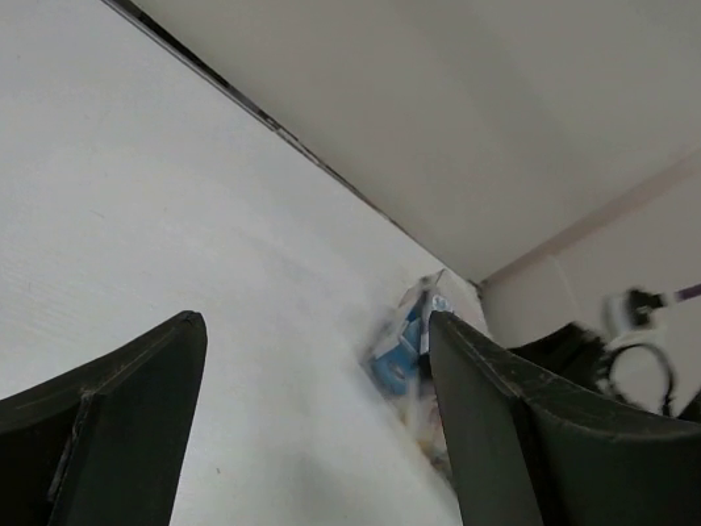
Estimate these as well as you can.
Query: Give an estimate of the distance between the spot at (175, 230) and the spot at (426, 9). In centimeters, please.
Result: Roughly 41.7 cm.
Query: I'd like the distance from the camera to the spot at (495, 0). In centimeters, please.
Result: 62.7 cm from the camera.
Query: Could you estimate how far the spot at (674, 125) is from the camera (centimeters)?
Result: Close to 81.1 cm.
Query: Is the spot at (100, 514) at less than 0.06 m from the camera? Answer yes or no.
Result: No.
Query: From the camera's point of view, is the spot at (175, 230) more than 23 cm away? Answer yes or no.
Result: Yes.
